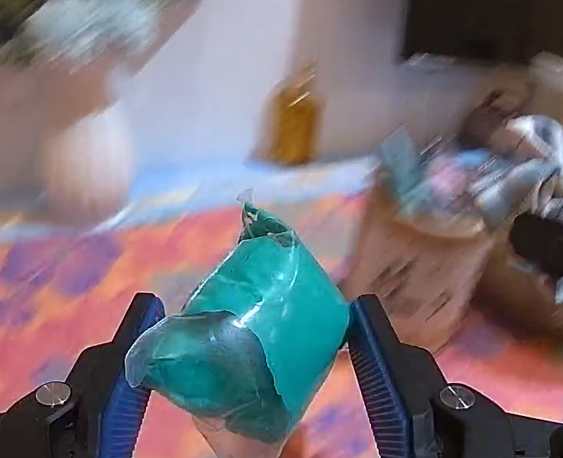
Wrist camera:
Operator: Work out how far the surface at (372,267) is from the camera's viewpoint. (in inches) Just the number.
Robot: 11.7
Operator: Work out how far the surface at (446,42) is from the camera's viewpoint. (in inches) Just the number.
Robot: 20.7
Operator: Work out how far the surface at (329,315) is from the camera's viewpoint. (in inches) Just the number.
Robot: 4.4
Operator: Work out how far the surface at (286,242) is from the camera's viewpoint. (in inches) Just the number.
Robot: 4.5
